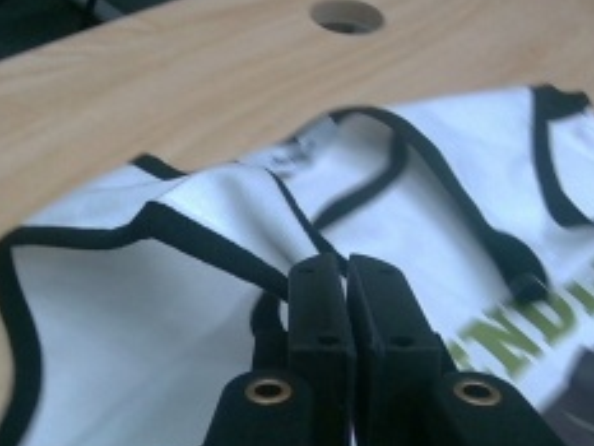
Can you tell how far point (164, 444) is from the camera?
~16.4 cm
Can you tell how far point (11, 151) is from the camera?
~25.7 cm
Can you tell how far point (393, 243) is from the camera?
~22.9 cm
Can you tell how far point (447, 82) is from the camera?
~32.8 cm
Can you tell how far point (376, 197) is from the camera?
~24.7 cm
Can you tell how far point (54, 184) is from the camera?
~24.4 cm
